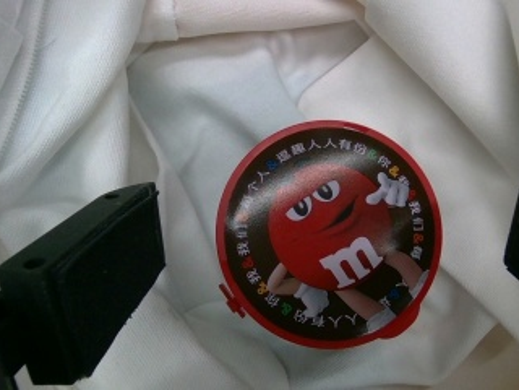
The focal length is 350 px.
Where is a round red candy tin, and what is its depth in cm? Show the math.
Location: (330, 218)
Edges: (329, 121), (329, 346)
Span in pixels = 346 - 121 = 225 px
Physical span: about 6.2 cm
Distance = focal length * physical span / span in pixels = 350 * 6.2 / 225 = 9.6 cm
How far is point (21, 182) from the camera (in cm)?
12.0
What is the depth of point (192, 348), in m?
0.113
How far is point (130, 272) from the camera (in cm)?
7.6
